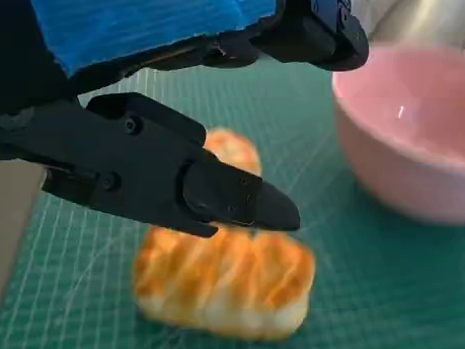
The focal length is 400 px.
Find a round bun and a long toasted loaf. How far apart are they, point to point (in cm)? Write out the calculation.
Round bun: pixel (233, 150), depth ≈ 31.7 cm
Long toasted loaf: pixel (224, 279), depth ≈ 22.1 cm
Offset across the image ≈ 6.8 cm
Depth offset = 31.7 - 22.1 = 9.6 cm
Straight-line distance = √(offset across the image² + depth offset²) = √(6.8² + 9.6²) = 11.8 cm
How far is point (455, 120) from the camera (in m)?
0.41
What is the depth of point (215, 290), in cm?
21.9
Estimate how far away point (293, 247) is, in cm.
24.1
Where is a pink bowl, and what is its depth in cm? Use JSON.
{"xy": [460, 142], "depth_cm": 41.1}
